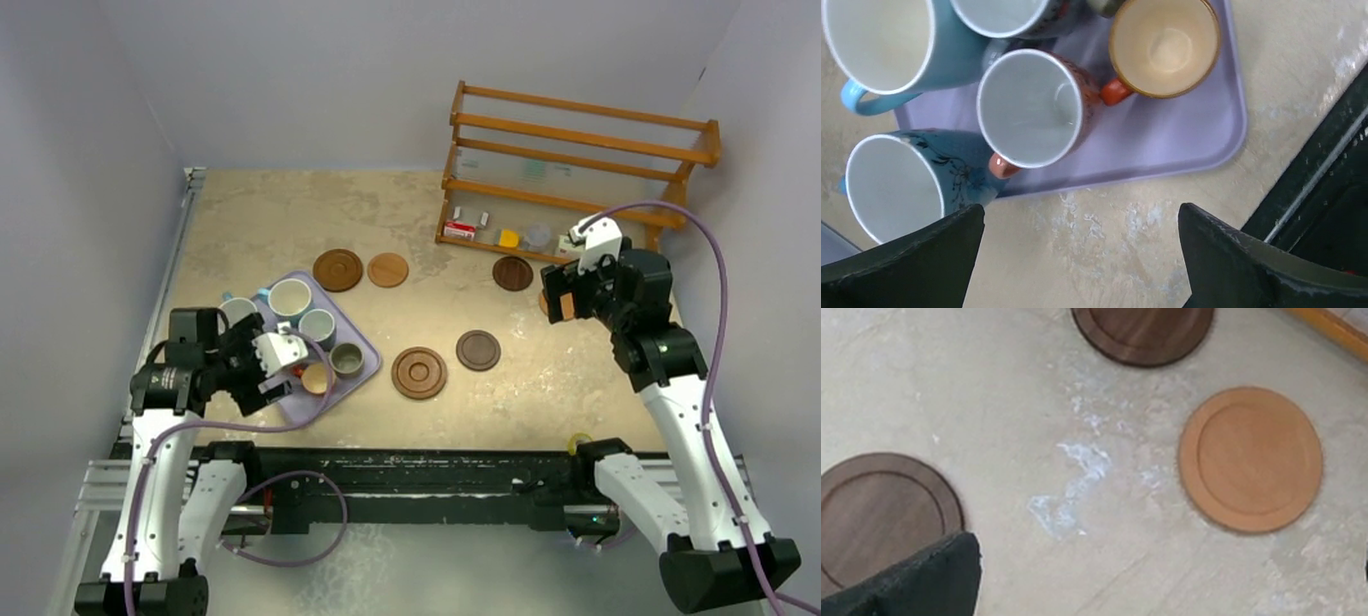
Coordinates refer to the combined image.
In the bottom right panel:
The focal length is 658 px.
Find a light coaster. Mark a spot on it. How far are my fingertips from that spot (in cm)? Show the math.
Where the fingertips would meet: at (1172, 542), depth ≈ 15.0 cm
Light coaster: at (1251, 458), depth ≈ 40.0 cm
Forward = object depth - fingertip depth = 40.0 - 15.0 = 25.0 cm
Right of the fingertips ≈ 4.7 cm
Down from the fingertips ≈ -2.5 cm
Straight-line distance = √(forward² + right² + down²) = √(25.0² + 4.7² + (-2.5)²) = 25.6 cm
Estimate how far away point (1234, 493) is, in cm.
39.4
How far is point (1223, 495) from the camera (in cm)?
39.3
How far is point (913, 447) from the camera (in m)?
0.373
